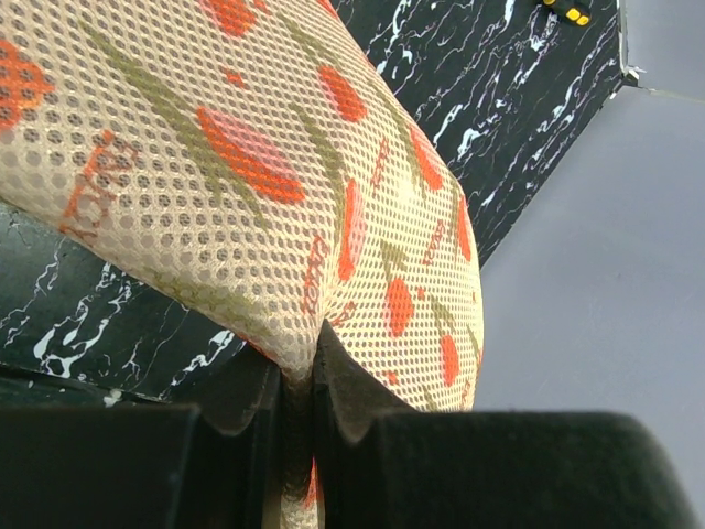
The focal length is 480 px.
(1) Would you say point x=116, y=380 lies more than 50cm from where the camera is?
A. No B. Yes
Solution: A. No
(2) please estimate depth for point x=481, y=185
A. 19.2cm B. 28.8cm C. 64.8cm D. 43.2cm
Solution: C. 64.8cm
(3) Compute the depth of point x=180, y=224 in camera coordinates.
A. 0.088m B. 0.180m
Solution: A. 0.088m
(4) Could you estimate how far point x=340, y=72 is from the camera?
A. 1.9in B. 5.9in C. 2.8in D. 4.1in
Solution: B. 5.9in
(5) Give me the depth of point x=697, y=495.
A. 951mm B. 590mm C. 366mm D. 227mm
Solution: B. 590mm
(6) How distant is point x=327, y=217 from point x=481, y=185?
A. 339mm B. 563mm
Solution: B. 563mm
